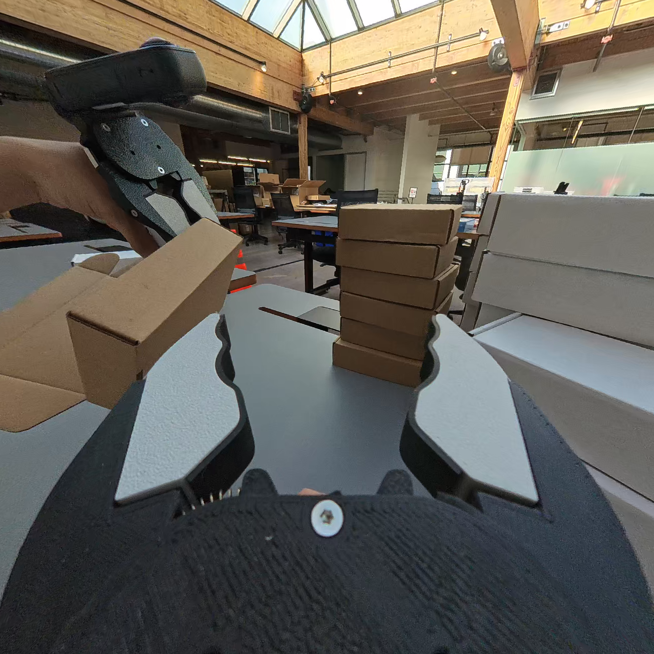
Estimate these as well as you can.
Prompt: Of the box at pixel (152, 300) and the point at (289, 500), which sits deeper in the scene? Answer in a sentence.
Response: The box at pixel (152, 300) is further.

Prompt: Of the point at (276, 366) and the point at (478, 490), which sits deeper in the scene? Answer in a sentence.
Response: The point at (276, 366) is further.

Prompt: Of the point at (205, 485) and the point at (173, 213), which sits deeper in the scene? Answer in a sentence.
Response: The point at (173, 213) is further.

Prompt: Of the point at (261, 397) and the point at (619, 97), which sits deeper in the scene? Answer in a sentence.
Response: The point at (619, 97) is further.

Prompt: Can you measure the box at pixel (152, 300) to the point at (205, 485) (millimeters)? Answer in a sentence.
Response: The distance is about 154 mm.

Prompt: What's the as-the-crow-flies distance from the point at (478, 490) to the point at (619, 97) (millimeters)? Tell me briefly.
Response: Estimated: 7505 mm.

